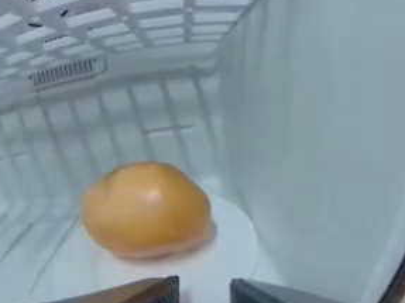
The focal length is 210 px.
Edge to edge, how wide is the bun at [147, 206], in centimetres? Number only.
6
